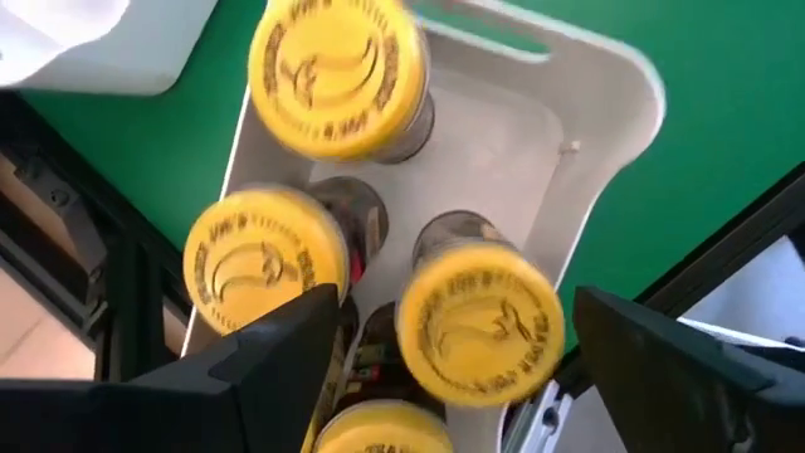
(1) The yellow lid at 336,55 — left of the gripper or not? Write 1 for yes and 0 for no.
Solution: 1
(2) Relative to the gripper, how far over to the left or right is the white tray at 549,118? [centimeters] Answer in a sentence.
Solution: Centering the tool tip on the white tray at 549,118 calls for a sideways translation of 6.2 cm to the right.
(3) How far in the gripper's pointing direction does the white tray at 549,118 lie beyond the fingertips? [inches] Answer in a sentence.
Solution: Looking down the gripper's axis, the fingertips are behind the white tray at 549,118 by 4.7 in.
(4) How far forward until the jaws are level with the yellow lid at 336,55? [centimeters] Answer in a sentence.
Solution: The gripper's remaining advance to be level with the yellow lid at 336,55 is 1.7 cm.
